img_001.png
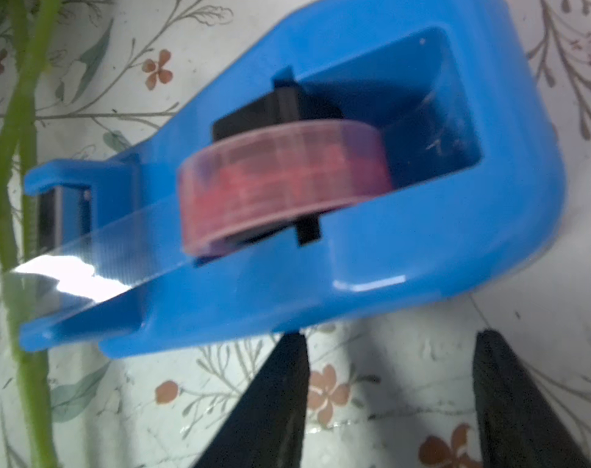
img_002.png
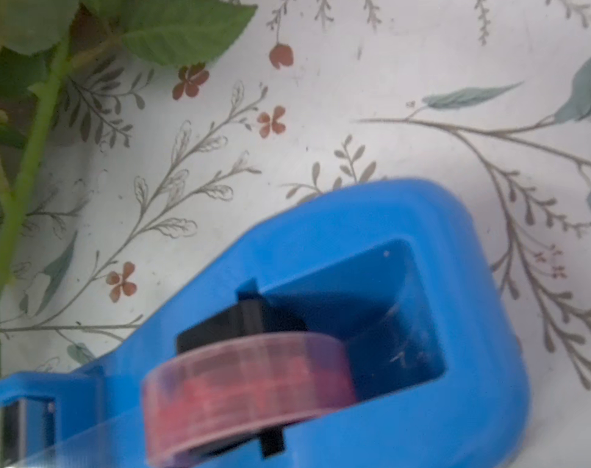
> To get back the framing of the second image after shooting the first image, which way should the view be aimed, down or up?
up
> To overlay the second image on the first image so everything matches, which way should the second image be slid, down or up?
up
